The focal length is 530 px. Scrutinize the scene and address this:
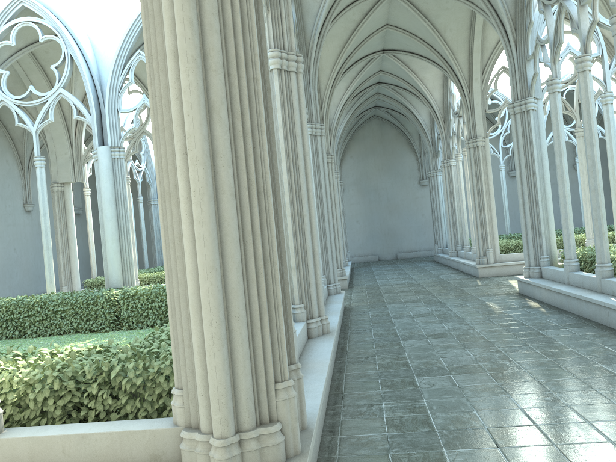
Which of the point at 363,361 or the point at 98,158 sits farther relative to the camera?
the point at 98,158

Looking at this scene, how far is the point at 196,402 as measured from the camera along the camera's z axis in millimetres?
3159

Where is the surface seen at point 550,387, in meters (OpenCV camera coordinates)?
(2.33, 1.50, 5.11)

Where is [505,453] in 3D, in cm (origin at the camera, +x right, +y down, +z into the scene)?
(140, 157, 377)

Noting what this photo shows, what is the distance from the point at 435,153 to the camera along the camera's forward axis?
23.6 metres

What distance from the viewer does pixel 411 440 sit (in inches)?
164

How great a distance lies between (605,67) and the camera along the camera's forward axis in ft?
36.2

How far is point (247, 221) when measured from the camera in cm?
313

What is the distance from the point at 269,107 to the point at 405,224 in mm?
25504

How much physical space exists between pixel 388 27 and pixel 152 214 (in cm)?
1398

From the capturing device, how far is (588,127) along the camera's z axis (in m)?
8.32

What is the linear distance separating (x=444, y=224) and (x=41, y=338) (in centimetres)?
1737

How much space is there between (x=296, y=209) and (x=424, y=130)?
18252mm

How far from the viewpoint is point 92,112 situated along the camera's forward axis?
1203cm

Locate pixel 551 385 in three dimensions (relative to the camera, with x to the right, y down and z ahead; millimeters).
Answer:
(2346, 1494, 5144)

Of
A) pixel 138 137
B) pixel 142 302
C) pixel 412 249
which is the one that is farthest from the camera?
pixel 412 249

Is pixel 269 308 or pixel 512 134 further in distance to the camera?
pixel 512 134

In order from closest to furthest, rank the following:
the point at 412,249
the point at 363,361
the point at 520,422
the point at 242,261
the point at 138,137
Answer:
1. the point at 242,261
2. the point at 520,422
3. the point at 363,361
4. the point at 138,137
5. the point at 412,249

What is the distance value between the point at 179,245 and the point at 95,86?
10.5 meters

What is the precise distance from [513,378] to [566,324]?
2959 millimetres

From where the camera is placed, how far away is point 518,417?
4.41m

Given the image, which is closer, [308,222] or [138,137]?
[308,222]

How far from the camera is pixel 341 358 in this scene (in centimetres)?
706
